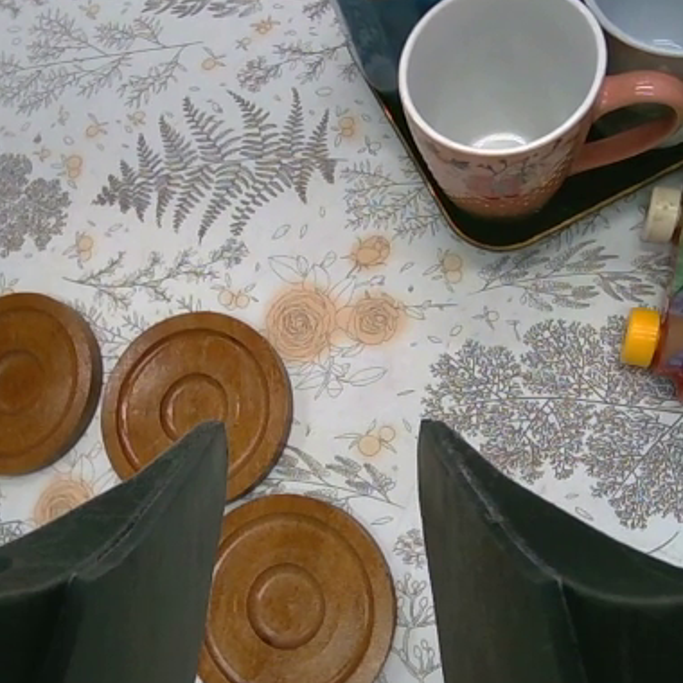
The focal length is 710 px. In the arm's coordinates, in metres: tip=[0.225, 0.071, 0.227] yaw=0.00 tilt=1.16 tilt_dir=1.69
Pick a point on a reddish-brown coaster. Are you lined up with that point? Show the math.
Reddish-brown coaster: pixel (22, 367)
Where the gripper would land if lowered vertically: (436, 495)
Error right in the picture ≈ -0.242 m
Error up in the picture ≈ 0.075 m
Picture right, in the arm's axes = (cos(yaw), sin(yaw)) = (cos(0.00), sin(0.00)) = (1.000, 0.000)
Picture up, in the arm's axes = (-sin(yaw), cos(yaw)) = (0.000, 1.000)
Move = error right × picture right + error up × picture up = -0.242 × (1.000, 0.000) + 0.075 × (0.000, 1.000) = (-0.242, 0.075) m
New position = tip + move = (0.225, 0.071) + (-0.242, 0.075) = (-0.017, 0.146) m
Distance to move = √((-0.242)² + 0.075²) = 0.253 m
Lined up (within 0.02 m)? 0.253 ≥ 0.02, so no
